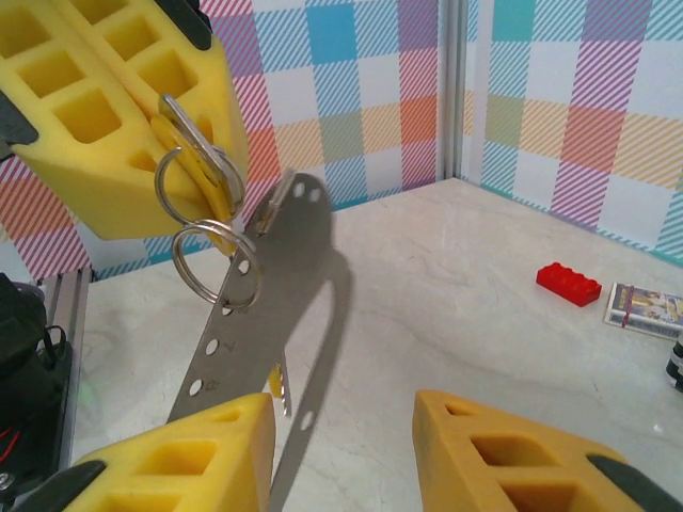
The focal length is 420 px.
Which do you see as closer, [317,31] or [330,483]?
[330,483]

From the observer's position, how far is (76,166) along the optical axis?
3.35 inches

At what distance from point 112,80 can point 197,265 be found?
594 mm

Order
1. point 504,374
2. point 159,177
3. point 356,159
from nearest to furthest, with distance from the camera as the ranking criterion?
point 159,177, point 504,374, point 356,159

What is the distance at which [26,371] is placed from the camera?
0.386 m

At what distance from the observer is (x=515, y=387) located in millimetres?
391

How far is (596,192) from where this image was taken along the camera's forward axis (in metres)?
0.643

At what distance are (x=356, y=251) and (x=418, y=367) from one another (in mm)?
259

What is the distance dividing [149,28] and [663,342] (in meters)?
0.511

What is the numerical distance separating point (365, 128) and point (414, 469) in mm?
636

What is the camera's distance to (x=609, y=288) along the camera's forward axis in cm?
50.3

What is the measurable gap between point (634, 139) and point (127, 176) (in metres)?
0.679

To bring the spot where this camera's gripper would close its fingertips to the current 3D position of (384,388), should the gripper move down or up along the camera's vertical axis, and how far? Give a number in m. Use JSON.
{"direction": "down", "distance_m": 0.092}

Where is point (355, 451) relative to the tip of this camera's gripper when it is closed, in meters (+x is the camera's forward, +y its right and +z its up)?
(0.258, 0.015, -0.128)

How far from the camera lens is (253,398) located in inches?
3.39

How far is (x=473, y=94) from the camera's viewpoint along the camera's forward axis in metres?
0.815

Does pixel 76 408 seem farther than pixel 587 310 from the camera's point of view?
No

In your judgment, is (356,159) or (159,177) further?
(356,159)

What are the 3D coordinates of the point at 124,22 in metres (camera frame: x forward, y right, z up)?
(0.095, -0.048, 0.054)

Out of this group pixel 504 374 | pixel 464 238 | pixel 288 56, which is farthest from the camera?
pixel 288 56

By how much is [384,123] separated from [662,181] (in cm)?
46.4

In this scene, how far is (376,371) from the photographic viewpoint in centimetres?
42.7

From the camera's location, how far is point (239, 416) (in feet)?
0.262

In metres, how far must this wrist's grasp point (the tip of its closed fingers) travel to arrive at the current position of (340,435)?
0.299

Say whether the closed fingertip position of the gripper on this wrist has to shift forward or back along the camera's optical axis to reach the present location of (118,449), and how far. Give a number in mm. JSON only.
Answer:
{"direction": "back", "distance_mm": 25}

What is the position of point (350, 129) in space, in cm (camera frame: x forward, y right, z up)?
(79.8, 2.7, 24.4)

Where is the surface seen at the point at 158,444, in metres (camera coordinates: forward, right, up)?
(0.070, -0.030, -0.032)
